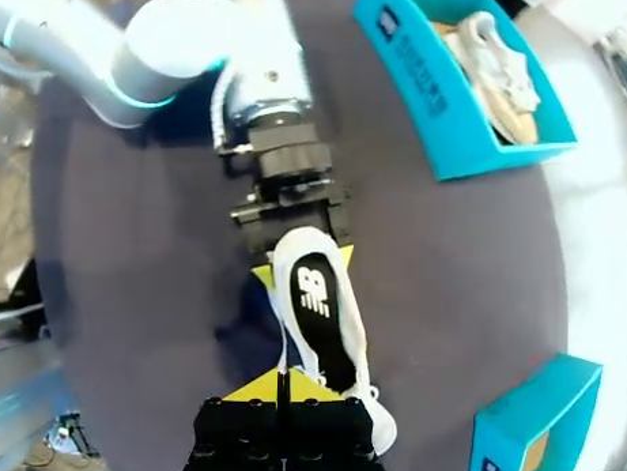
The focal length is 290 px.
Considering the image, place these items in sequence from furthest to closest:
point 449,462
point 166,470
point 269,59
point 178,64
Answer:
point 449,462 → point 166,470 → point 269,59 → point 178,64

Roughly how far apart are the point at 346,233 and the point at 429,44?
0.961 feet

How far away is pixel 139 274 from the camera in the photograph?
0.325 m

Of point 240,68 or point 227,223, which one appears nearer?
point 240,68

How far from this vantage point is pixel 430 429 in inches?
14.35

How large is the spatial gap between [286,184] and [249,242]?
2.92 inches

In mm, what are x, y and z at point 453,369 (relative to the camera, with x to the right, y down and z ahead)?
(230, 205, 382)

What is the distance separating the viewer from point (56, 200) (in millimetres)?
311

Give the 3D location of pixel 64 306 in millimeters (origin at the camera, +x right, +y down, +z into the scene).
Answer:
(-368, 97, 296)

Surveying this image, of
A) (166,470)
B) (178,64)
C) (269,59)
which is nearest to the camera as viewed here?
(178,64)

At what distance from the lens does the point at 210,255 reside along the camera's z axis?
344 millimetres

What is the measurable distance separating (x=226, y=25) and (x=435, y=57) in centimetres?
26.6

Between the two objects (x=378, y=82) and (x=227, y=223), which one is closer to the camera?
(x=227, y=223)

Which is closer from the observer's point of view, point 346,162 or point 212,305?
point 212,305

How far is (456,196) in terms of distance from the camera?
41.6 cm

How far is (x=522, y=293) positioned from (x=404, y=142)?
1.146 ft

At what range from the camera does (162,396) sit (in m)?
0.308

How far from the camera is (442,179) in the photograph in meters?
0.402

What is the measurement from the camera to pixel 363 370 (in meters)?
0.275

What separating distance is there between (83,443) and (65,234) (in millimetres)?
933

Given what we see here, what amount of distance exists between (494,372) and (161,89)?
2.090 feet

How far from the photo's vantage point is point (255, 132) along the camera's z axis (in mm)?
273

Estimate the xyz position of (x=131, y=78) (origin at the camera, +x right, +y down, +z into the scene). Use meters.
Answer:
(-0.172, -0.162, 0.209)
